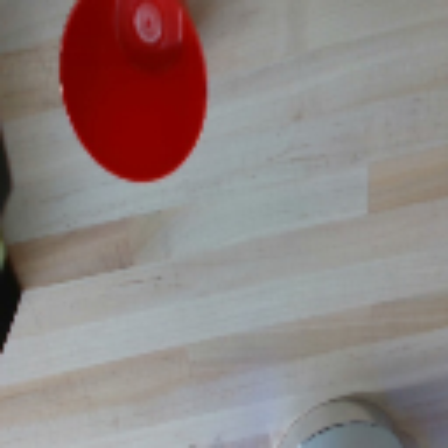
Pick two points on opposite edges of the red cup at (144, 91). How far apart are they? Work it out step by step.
Physical span ≈ 7.5 cm
Opposite edges: (64, 91), (204, 91)
Span in the image = 204 - 64 = 140 px
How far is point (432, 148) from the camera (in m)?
0.33
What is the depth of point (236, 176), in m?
0.33
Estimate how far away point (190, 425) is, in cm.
42.3
